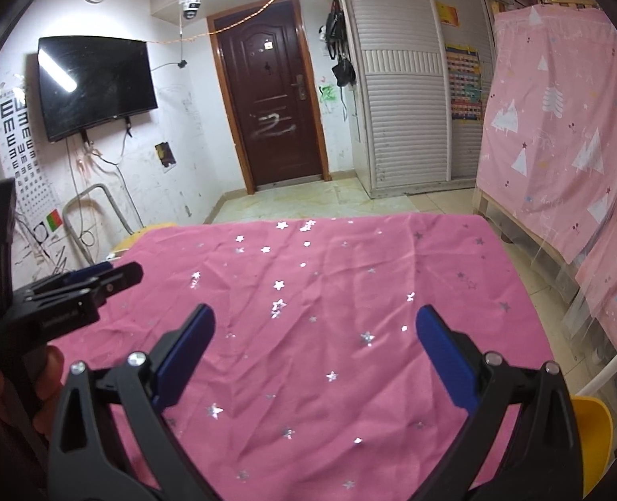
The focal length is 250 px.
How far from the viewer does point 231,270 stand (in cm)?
27.7

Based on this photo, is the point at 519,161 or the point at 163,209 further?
the point at 163,209

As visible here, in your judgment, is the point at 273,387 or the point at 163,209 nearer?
the point at 273,387

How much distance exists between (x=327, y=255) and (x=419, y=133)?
1.892 meters

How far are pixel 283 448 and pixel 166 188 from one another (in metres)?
1.834

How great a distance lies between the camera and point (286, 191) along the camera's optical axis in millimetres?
2473

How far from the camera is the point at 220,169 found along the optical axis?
244.1cm

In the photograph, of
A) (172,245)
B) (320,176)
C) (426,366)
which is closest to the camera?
(426,366)

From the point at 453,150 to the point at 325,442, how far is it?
2.295 m

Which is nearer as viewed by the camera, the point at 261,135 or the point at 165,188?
the point at 165,188

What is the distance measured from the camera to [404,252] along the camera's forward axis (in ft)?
0.812

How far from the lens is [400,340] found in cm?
16.9

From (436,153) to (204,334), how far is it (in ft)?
7.140

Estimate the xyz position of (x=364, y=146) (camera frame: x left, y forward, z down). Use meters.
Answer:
(-0.436, 1.768, -0.815)

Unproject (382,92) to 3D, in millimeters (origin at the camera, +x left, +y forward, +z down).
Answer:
(-541, 1492, -1167)

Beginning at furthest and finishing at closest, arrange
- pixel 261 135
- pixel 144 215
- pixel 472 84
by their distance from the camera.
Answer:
pixel 261 135, pixel 472 84, pixel 144 215

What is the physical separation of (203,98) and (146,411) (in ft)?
8.792

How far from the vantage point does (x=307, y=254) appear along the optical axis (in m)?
0.277

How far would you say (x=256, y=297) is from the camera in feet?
0.770

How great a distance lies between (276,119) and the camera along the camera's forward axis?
2199mm

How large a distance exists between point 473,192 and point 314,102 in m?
1.719

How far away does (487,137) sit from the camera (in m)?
1.113

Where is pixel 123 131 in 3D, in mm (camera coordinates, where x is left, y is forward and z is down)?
(1114, 1023, -689)
